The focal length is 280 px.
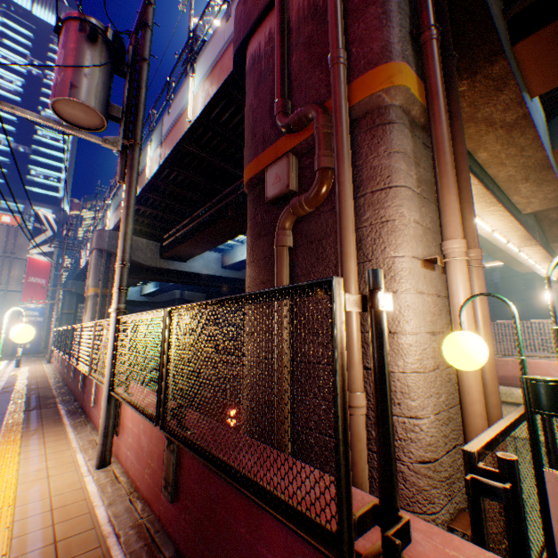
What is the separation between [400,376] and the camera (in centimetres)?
280

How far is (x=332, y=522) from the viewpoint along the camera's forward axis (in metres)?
1.52

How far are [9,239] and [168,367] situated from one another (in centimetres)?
3285

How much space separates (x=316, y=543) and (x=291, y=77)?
553 cm

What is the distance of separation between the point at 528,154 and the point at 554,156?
8.91 feet

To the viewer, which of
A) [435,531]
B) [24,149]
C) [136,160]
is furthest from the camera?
[24,149]

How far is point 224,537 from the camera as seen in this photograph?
2106mm

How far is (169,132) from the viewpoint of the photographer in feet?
40.1

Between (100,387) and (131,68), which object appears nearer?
(131,68)

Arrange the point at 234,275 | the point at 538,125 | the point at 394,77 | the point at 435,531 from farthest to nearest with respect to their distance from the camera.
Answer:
1. the point at 234,275
2. the point at 538,125
3. the point at 394,77
4. the point at 435,531

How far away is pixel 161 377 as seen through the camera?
294 centimetres

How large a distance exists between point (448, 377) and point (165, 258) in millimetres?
22725

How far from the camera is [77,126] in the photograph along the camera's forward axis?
5.09 m

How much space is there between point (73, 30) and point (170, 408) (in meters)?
6.08

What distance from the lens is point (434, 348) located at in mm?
3018

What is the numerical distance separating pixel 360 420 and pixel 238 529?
1.35 meters

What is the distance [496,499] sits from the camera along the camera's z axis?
143 centimetres

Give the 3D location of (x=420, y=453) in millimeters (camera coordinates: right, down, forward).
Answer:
(1314, 1618, 2645)

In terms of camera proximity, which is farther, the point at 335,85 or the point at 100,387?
the point at 100,387

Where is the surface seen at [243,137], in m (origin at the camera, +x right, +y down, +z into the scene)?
(-1.41, -5.60, 11.24)

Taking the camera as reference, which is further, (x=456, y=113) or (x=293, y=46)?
(x=293, y=46)

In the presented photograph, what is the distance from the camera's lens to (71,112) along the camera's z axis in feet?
15.7

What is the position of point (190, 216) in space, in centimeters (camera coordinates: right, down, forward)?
(-569, -404, 1841)
